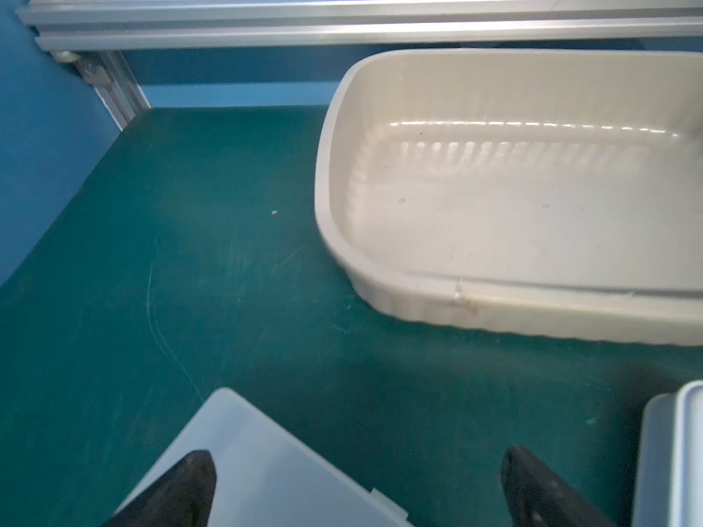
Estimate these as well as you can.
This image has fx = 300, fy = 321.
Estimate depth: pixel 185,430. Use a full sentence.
Pixel 185,430 appears at a camera distance of 0.164 metres.
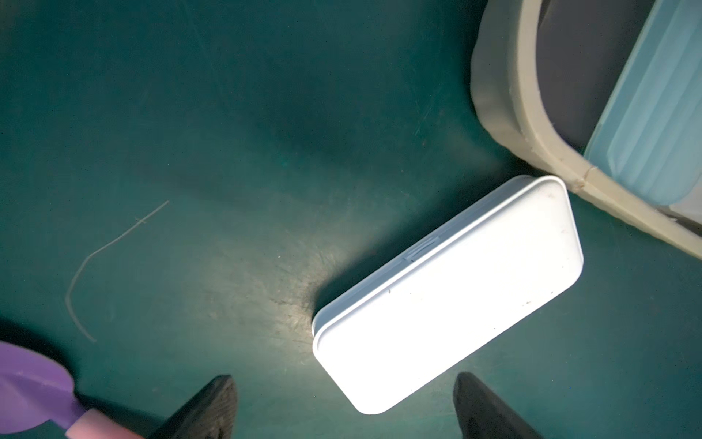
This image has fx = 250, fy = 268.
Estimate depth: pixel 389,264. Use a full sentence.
Pixel 389,264 appears at a camera distance of 0.176 metres.
